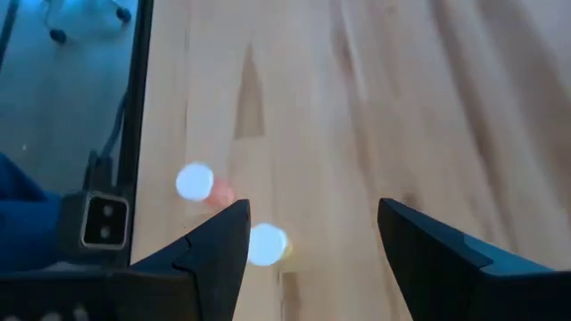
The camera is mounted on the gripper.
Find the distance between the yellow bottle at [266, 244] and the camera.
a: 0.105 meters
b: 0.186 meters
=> b
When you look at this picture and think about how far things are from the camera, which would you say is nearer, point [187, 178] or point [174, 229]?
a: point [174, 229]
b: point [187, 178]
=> b
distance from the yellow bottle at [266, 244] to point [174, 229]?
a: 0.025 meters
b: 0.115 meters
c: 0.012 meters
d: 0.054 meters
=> b
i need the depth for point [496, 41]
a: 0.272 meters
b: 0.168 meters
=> a
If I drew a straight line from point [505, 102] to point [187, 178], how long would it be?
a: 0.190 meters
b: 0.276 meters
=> b
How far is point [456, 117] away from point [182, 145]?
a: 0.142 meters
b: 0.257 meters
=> b
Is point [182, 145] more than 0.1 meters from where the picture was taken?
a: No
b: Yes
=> b
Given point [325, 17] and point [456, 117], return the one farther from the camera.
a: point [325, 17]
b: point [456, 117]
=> a
